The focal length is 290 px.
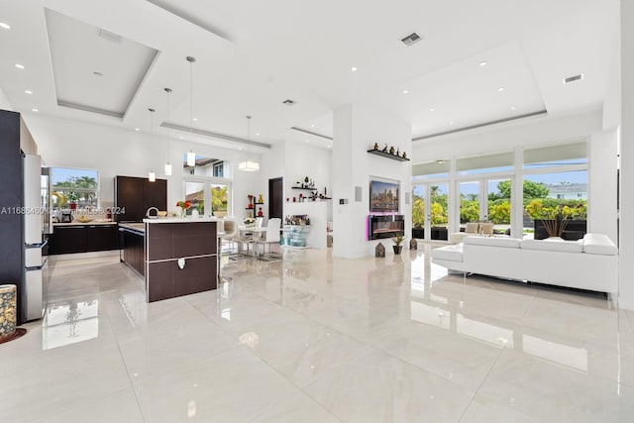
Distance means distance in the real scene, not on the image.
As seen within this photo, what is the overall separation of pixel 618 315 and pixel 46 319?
6.11 m

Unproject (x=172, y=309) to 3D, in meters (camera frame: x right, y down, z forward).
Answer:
(-1.67, 1.13, 3.34)

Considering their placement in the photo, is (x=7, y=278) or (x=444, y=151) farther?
(x=444, y=151)

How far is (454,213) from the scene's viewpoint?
381 inches

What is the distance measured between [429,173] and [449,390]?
958cm

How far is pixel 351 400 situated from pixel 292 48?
4556mm

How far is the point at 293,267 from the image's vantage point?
18.5ft

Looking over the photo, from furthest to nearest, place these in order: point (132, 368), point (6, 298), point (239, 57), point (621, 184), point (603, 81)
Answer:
point (603, 81)
point (239, 57)
point (621, 184)
point (6, 298)
point (132, 368)

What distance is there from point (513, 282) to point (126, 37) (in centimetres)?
654

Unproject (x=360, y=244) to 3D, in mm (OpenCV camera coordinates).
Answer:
(1027, 779, 6879)

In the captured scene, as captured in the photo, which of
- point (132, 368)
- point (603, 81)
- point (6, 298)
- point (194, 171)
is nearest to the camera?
point (132, 368)

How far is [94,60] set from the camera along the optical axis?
16.0ft

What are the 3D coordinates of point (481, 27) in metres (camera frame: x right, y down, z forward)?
(2.25, -2.51, 3.94)

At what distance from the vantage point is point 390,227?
7.74 meters

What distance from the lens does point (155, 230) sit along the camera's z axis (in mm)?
3670

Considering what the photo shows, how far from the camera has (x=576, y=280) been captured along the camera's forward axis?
3.73 meters

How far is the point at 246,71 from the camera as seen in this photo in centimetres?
519

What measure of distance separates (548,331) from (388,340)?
1.54 metres

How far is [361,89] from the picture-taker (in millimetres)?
5996

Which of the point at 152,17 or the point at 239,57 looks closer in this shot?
the point at 152,17

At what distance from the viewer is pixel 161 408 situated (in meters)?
1.64

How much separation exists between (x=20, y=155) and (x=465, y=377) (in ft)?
14.7
